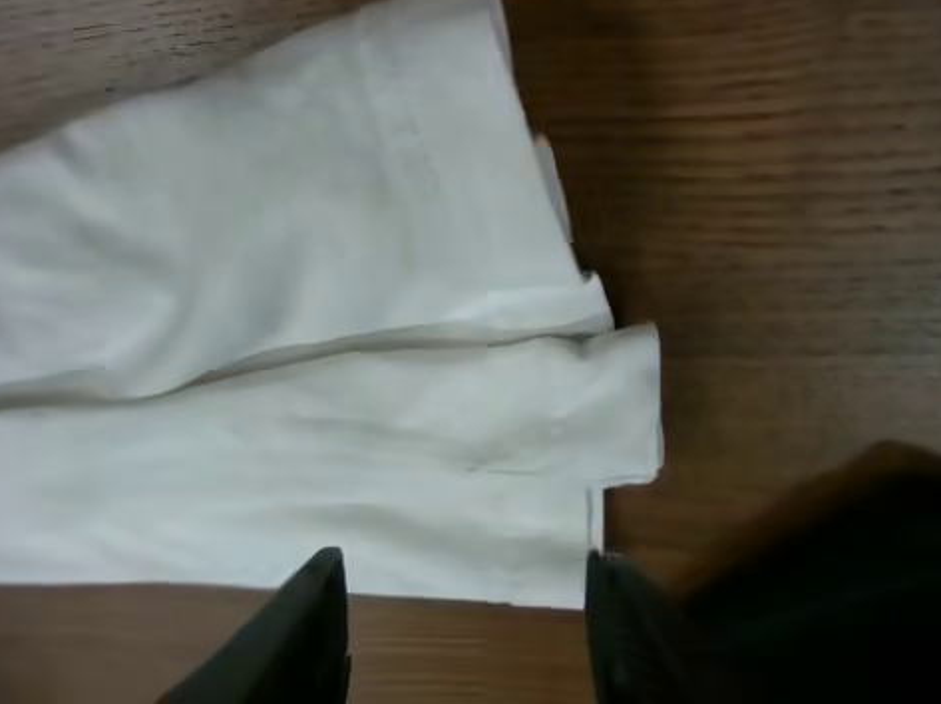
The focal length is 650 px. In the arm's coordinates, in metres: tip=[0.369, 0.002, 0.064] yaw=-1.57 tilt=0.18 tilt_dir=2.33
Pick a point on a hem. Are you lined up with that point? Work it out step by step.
Hem: pixel (625, 466)
Going straight down, the gripper lands at: (521, 330)
Error right in the picture ~ 0.029 m
Error up in the picture ~ -0.035 m
Picture right, in the arm's axes = (cos(yaw), sin(yaw)) = (cos(-1.57), sin(-1.57)) = (0.001, -1.000)
Picture up, in the arm's axes = (-sin(yaw), cos(yaw)) = (1.000, 0.001)
Move = error right * picture right + error up * picture up = 0.029 * (0.001, -1.000) + (-0.035) * (1.000, 0.001) = (-0.035, -0.029) m
Target = tip + move = (0.369, 0.002) + (-0.035, -0.029) = (0.334, -0.027) m
Distance to move = sqrt((-0.035)**2 + (-0.029)**2) = 0.045 m
Lined up (within 0.02 m)? 0.045 >= 0.02, so no
